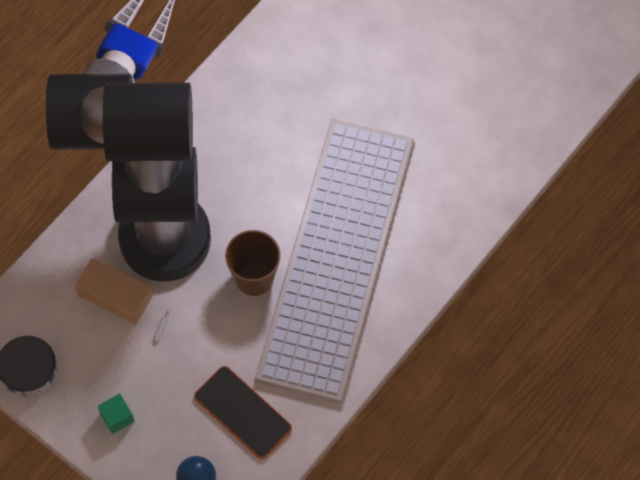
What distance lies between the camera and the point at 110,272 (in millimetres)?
2730

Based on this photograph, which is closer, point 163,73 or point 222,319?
point 222,319

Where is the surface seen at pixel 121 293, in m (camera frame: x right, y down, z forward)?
(-0.287, 0.077, 2.717)

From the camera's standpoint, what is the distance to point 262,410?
2.684 metres

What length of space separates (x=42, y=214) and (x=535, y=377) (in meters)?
1.007

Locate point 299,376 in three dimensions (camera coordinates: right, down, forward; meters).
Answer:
(-0.029, 0.196, 2.695)

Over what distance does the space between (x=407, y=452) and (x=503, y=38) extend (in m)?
0.913

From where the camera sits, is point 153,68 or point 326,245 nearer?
point 326,245

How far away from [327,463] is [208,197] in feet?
2.744

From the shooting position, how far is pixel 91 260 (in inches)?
107.76

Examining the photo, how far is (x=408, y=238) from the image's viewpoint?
2.799 meters

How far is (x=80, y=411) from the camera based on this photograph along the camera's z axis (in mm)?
2690

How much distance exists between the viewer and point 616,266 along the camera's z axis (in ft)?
11.947

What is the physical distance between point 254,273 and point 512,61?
20.99 inches

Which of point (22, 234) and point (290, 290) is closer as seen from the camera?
point (290, 290)

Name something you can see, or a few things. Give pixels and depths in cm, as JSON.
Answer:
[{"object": "phone", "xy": [243, 412], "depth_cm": 268.3}, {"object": "cup", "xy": [253, 261], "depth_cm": 277.7}]

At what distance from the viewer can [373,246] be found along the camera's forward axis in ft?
9.103

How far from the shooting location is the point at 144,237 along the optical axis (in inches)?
106.50
